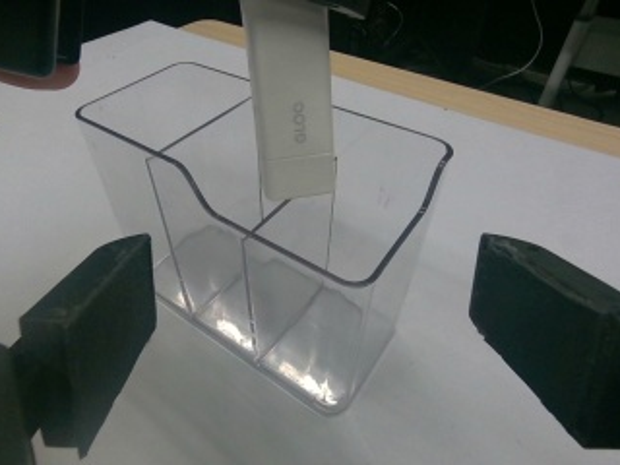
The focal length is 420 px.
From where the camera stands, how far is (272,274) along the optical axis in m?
0.14

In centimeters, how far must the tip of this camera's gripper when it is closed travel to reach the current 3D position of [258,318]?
5.7

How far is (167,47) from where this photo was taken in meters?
0.47

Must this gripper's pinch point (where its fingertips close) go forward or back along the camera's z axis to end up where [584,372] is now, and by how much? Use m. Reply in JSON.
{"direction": "back", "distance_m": 0.049}

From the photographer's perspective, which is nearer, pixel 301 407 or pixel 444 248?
pixel 301 407

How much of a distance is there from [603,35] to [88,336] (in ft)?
5.34

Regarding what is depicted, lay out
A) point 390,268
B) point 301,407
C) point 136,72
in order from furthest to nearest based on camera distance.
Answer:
point 136,72 → point 301,407 → point 390,268

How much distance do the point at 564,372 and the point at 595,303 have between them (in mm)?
12

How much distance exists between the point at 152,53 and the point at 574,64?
1386 mm

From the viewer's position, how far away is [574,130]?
38.9 centimetres

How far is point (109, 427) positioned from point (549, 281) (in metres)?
0.17

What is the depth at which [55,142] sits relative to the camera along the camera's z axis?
0.32 metres

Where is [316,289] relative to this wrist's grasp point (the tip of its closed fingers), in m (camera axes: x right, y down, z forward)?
(0.003, 0.011, 0.014)

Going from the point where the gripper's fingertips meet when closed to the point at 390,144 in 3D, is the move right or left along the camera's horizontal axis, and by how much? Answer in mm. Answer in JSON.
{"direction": "right", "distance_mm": 30}

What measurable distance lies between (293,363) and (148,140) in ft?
0.39

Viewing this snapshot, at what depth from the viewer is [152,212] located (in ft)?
0.53

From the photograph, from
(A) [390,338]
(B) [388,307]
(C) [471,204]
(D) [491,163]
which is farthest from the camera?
(D) [491,163]

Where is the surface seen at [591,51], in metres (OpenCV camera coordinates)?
(0.841, -0.544, 1.329)

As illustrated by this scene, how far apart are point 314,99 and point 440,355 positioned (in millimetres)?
145

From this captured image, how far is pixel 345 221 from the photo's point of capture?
0.625ft

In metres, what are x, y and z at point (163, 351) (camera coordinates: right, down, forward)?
(-0.070, 0.057, 0.195)

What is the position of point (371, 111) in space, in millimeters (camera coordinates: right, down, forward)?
(52, -104, 368)

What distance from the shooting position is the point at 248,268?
0.14 meters

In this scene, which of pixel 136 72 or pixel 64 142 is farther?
pixel 136 72

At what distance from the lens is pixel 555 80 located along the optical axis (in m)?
1.33

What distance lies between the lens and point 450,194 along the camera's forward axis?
0.944ft

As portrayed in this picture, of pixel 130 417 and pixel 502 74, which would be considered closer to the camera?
pixel 130 417
